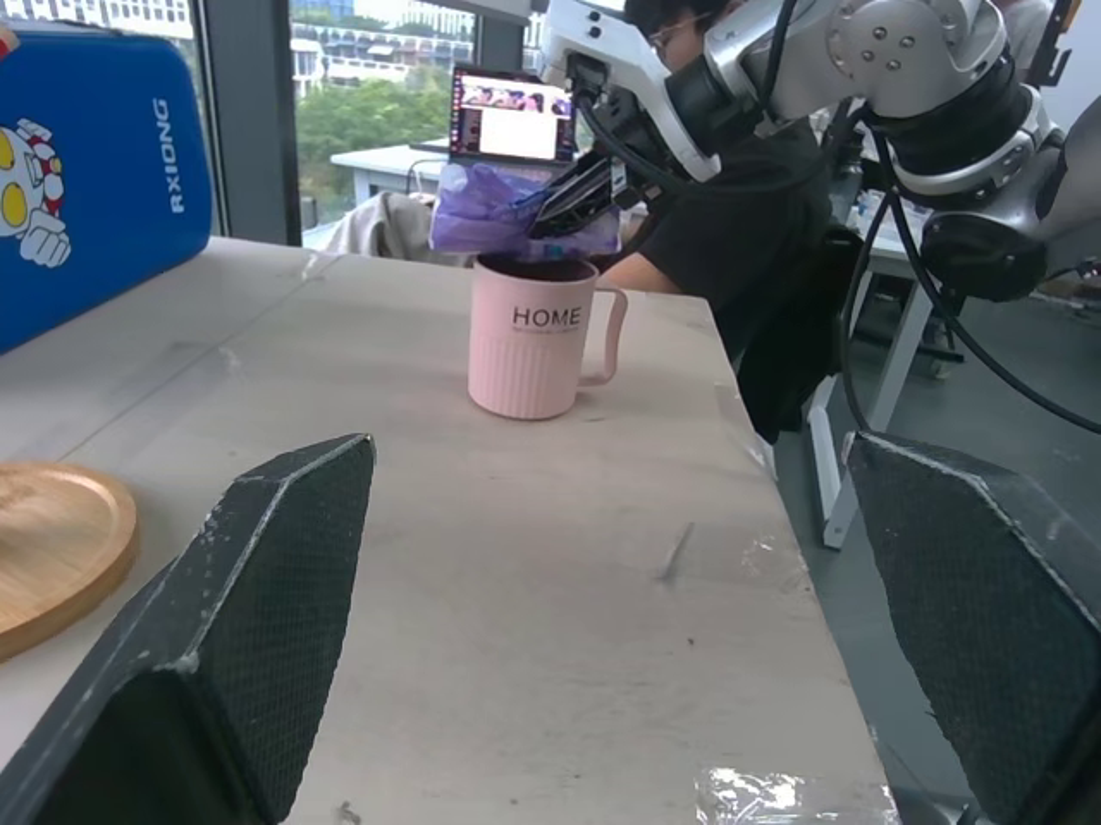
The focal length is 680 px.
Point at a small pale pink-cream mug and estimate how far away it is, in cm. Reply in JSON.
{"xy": [534, 308], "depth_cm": 39.8}
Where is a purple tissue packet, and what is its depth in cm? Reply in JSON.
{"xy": [487, 207], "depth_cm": 38.4}
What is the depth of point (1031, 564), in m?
0.064
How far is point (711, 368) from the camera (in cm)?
56.0
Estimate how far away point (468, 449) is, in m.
0.399
